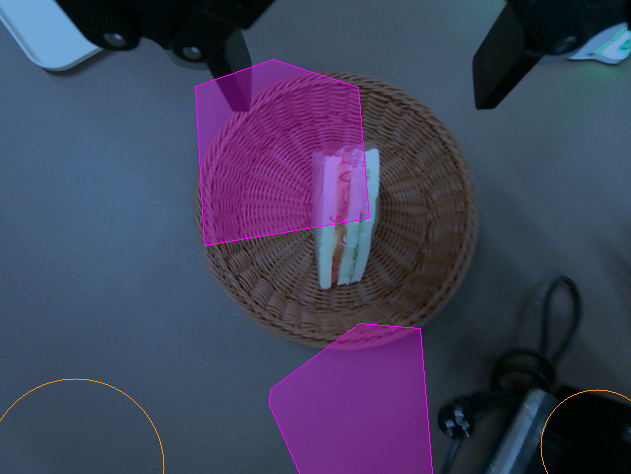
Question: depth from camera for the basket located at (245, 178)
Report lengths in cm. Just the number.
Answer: 42.9

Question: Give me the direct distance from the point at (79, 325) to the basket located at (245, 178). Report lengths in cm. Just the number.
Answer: 23.3

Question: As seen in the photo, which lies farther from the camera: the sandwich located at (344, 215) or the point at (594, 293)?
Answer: point at (594, 293)

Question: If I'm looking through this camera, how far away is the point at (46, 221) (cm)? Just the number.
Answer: 41.3

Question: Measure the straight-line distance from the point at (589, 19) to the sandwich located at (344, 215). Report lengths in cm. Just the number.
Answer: 26.3

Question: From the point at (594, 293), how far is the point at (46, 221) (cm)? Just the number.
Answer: 63.2

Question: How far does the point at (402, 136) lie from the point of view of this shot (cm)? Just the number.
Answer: 44.3

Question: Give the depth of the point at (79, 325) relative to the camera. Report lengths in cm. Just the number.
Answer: 39.7

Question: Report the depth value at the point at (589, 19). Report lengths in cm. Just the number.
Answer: 9.1

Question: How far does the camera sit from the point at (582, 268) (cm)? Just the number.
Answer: 45.8

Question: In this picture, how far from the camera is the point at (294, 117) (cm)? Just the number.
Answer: 43.6

